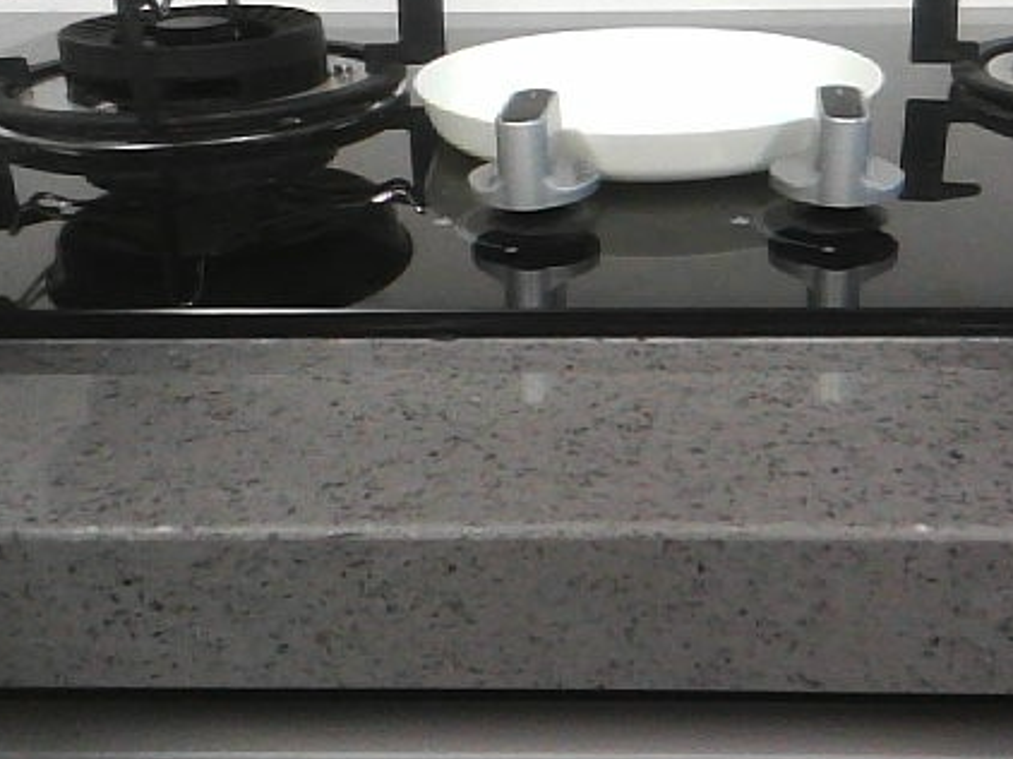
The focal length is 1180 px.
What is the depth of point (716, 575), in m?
0.23
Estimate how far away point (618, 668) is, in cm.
24.4
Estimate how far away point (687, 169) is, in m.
0.40
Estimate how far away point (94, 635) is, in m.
0.24
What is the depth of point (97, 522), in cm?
23.6
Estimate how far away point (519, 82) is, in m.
0.53
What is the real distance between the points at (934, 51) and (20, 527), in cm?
42.4
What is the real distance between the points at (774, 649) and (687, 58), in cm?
36.3
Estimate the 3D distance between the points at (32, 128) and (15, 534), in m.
0.28
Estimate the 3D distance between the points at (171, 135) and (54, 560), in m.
0.26
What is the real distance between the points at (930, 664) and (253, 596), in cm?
13.8
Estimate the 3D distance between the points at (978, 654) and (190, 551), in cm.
16.0
